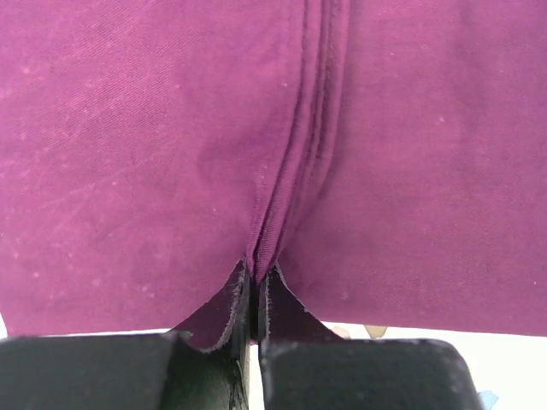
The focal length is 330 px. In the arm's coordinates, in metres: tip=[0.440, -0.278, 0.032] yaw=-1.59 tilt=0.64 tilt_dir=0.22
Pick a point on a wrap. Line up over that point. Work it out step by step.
Wrap: at (138, 154)
Where the gripper would land: (260, 262)
Error right in the image ≈ -0.055 m
Error up in the image ≈ 0.047 m
Image right, in the arm's axes = (cos(yaw), sin(yaw)) = (cos(-1.59), sin(-1.59)) = (-0.019, -1.000)
Image up, in the arm's axes = (-sin(yaw), cos(yaw)) = (1.000, -0.019)
Move = error right · image right + error up · image up = -0.055 · (-0.019, -1.000) + 0.047 · (1.000, -0.019) = (0.048, 0.054) m
New position = tip + move = (0.440, -0.278) + (0.048, 0.054) = (0.488, -0.224) m
Length of the move = √(0.048² + 0.054²) = 0.072 m
Lined up to begin with (within 0.02 m)? 0.072 ≥ 0.02, so no
